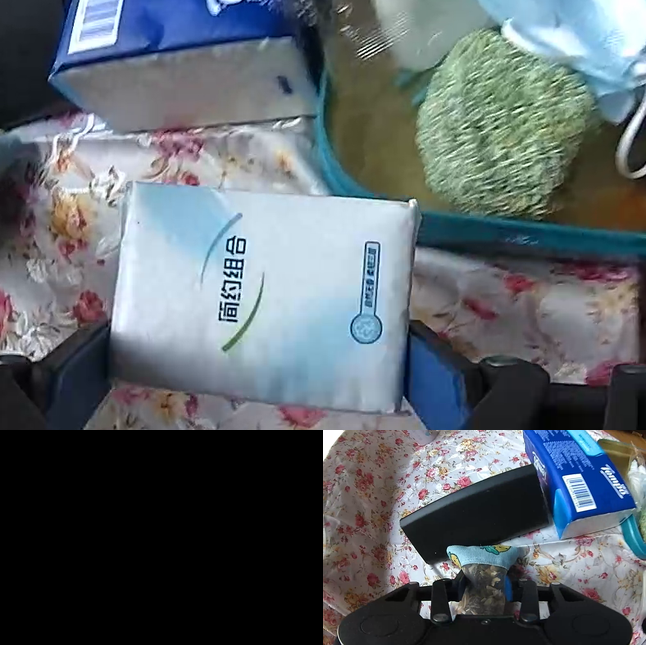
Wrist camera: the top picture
In this image, the depth of the tray at (571, 237) is roughly 174 mm.
The estimate for the length of the white tissue pack at (264, 299) is 62 mm.
The camera sees the white tissue pack at (264, 299) at a depth of 125 mm.
From the tray at (571, 237) to the white tissue pack at (264, 299) it is 109 mm.
The span of the white tissue pack at (264, 299) from edge to edge is 44 mm.
